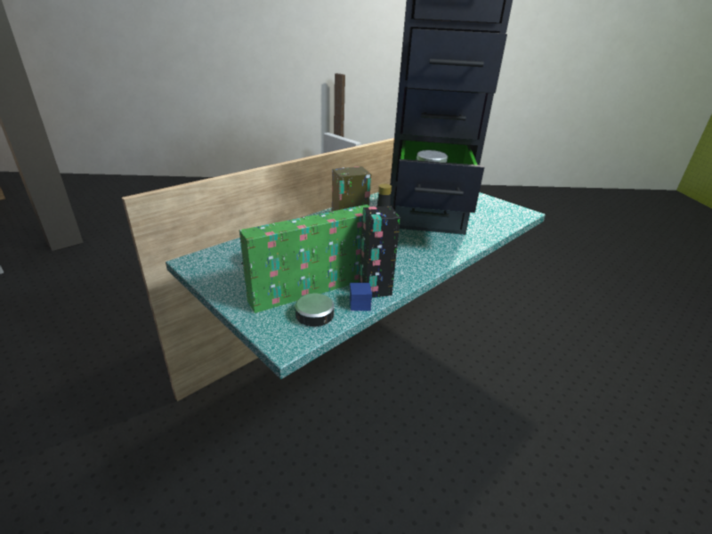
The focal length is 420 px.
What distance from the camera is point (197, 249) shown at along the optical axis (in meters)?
1.36

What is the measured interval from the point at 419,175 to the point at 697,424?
4.924 ft

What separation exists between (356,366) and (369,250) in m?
0.95

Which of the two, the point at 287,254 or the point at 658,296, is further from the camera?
the point at 658,296

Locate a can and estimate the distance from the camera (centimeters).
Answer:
(314, 310), 88.3 centimeters

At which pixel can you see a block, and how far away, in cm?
(360, 296), 92.4 cm

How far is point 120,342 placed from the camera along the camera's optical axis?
5.969 feet

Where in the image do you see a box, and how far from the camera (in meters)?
[301,257], 0.915 meters

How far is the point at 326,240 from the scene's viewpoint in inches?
36.58

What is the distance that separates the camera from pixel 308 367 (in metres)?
1.74

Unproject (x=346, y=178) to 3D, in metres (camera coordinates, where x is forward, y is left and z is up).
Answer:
(1.179, 0.027, 0.251)

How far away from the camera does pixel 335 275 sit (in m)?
0.99

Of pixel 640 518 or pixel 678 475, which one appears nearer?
pixel 640 518

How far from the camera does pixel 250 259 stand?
850 mm

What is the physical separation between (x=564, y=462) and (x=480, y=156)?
1066 mm

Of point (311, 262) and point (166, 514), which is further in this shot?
point (166, 514)

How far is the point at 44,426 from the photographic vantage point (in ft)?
4.73

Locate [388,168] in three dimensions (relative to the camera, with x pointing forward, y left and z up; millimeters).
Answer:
(1876, -147, 444)

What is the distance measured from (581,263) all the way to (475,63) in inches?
82.24

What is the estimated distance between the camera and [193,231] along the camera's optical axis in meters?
1.33
